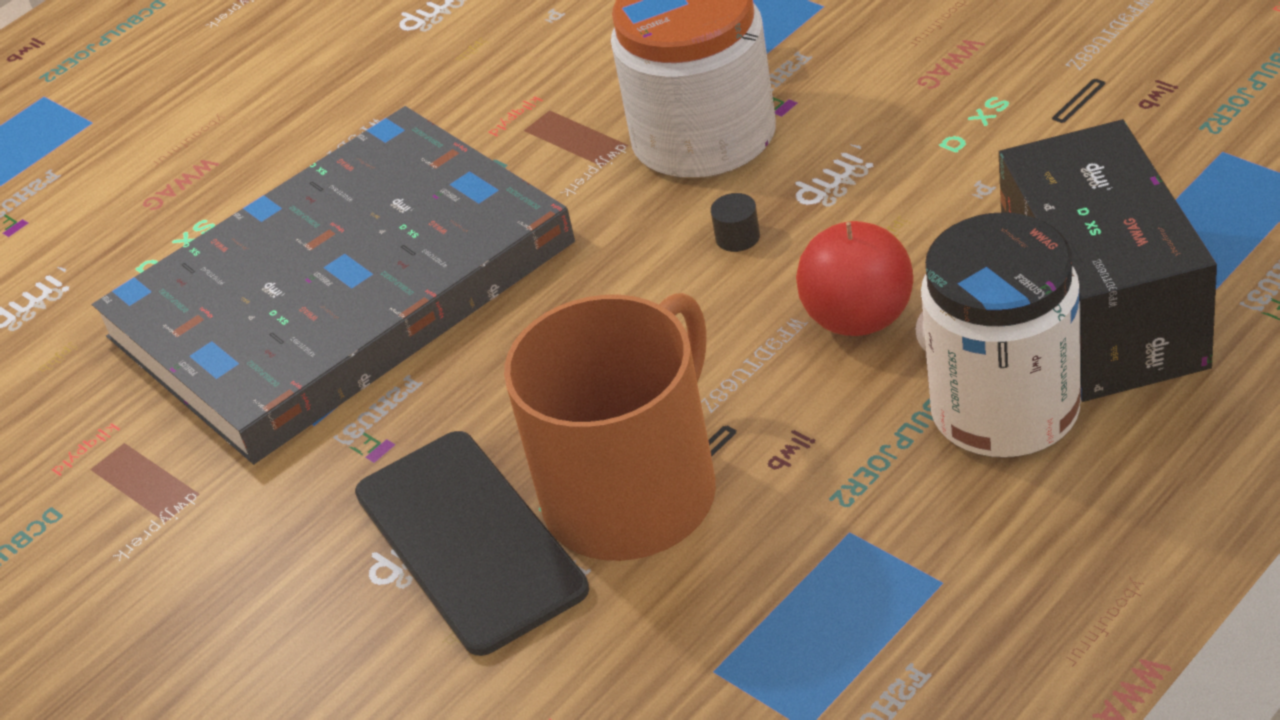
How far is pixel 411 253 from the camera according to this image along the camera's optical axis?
119.4 cm

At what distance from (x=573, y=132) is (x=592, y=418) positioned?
0.888 feet

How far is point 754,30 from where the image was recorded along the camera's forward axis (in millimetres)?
1202

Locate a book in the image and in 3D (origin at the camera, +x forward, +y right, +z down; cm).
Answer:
(332, 280), at (118.8, -17.5, -4.5)

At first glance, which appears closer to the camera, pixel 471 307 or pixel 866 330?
pixel 866 330

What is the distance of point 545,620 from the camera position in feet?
3.327

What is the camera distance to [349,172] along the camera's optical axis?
49.55 inches

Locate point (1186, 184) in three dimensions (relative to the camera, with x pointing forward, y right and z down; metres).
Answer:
(1.174, 0.308, -0.099)

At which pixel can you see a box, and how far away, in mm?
[1119,255], 1034 mm

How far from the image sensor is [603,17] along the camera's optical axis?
1.382m

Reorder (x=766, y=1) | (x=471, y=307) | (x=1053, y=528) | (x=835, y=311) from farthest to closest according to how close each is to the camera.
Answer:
(x=766, y=1) → (x=471, y=307) → (x=835, y=311) → (x=1053, y=528)

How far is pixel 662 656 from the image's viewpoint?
0.991 meters

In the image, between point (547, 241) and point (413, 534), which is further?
point (547, 241)

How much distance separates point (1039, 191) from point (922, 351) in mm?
105

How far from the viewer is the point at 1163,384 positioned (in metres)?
1.067

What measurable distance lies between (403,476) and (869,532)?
247 mm

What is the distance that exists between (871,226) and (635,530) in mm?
216

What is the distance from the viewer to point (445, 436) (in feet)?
3.637

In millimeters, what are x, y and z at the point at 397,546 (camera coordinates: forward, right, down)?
(1057, -123, 95)
